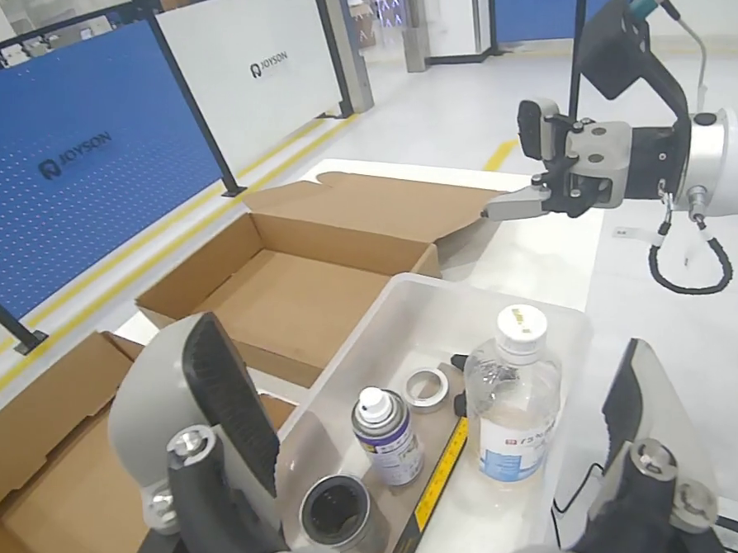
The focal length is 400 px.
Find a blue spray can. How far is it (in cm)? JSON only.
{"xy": [390, 435], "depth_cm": 28.6}
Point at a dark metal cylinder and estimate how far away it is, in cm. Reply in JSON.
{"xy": [338, 516], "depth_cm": 28.3}
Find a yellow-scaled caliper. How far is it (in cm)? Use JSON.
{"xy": [442, 475], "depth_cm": 34.4}
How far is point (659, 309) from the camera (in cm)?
140.5
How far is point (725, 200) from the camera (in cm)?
27.8
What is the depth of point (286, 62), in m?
2.795
